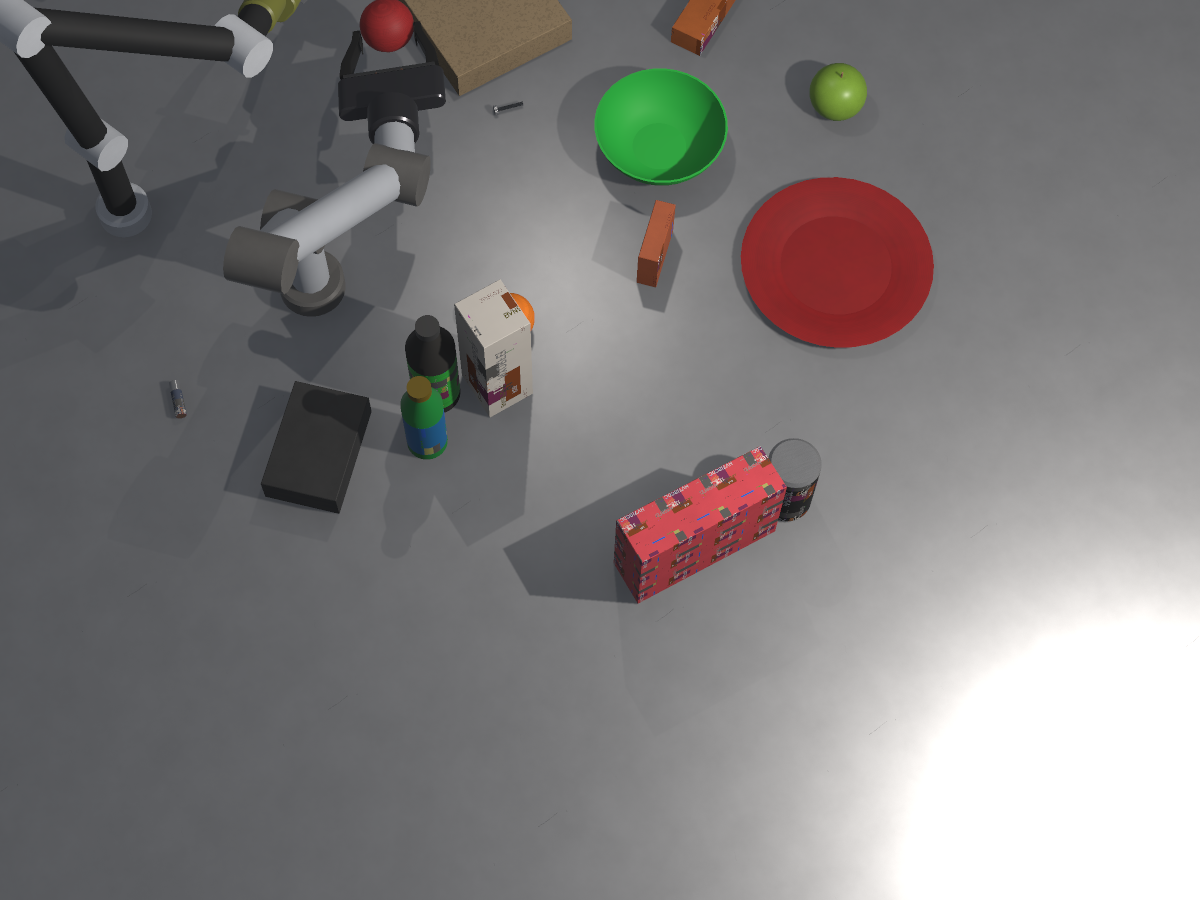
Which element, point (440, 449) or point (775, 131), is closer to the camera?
point (440, 449)

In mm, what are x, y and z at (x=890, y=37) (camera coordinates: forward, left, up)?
(2862, -412, 585)

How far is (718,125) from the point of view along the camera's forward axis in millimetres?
2755

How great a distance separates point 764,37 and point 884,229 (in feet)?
1.143

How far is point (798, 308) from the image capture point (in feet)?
8.797

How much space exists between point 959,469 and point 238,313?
0.967m

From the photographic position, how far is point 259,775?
2.430 meters

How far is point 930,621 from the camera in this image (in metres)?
2.520

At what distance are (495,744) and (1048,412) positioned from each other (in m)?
0.841

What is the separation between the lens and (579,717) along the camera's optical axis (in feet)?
8.086

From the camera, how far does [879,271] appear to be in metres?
2.709

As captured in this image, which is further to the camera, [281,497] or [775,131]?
[775,131]

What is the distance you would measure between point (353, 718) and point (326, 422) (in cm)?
38.0

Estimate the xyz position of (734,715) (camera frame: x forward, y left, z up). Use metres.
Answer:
(2.469, -0.165, -0.325)

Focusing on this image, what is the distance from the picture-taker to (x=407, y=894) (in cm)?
237.7

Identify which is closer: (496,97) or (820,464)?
(820,464)

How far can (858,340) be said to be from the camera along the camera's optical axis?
8.715 ft
